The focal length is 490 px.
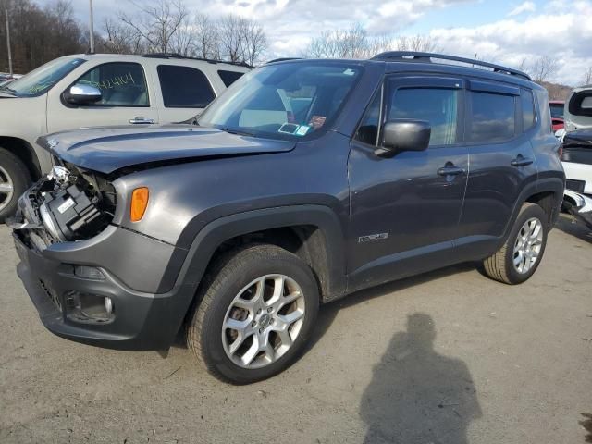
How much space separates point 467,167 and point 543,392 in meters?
1.64

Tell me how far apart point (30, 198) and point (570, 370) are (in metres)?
3.69

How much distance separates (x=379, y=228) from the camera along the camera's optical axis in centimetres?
315

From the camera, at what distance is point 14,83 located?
612 centimetres

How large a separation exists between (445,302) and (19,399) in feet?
10.5

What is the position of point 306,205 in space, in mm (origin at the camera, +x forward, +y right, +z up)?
(2730, 60, 91)

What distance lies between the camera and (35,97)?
17.8ft

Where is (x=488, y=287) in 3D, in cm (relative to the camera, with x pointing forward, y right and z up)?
(468, 186, -63)

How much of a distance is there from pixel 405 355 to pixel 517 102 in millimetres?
2577

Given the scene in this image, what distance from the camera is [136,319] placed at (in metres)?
2.37

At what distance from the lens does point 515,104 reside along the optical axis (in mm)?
4348

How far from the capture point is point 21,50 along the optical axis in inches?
2314

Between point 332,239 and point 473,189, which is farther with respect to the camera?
point 473,189

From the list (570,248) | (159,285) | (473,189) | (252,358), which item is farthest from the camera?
(570,248)

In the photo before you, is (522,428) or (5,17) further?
(5,17)

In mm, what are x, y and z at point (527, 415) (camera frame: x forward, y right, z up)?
(2752, 1312, -1098)

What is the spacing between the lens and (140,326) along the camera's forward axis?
7.83ft

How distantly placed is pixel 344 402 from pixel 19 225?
213cm

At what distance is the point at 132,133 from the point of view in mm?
2904

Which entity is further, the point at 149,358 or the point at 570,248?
the point at 570,248

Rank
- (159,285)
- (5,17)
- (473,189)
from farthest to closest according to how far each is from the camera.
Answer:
(5,17)
(473,189)
(159,285)

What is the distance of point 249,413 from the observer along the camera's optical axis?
2611 mm

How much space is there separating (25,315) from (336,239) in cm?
229
